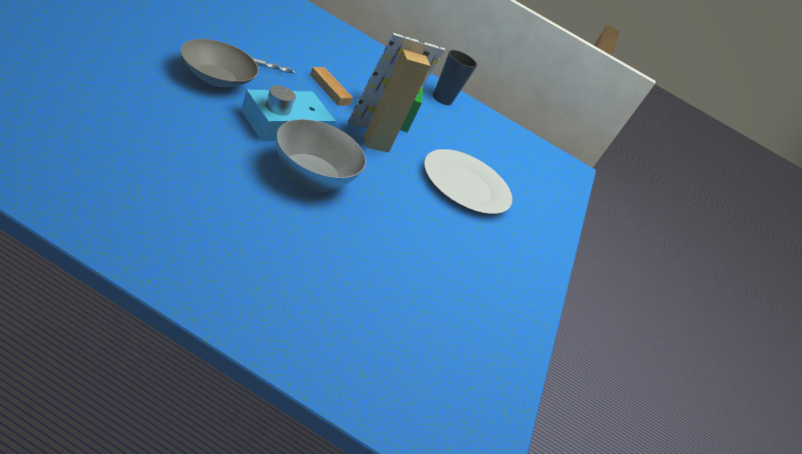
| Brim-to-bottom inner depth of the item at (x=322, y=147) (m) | 0.049 m |
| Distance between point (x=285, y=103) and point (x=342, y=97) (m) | 0.204 m |
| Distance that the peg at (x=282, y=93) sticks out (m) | 0.028 m |
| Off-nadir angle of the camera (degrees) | 54 degrees |
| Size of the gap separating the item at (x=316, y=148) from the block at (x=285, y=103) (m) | 0.017 m |
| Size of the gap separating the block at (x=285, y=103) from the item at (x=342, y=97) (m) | 0.079 m |
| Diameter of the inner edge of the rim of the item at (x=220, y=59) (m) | 0.125 m |
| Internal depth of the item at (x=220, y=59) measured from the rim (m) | 0.031 m |
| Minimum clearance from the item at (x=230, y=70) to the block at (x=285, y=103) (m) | 0.025 m |
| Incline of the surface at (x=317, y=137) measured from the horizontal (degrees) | 63 degrees |
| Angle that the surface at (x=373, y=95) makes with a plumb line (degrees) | 10 degrees |
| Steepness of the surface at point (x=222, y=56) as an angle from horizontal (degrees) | 43 degrees |
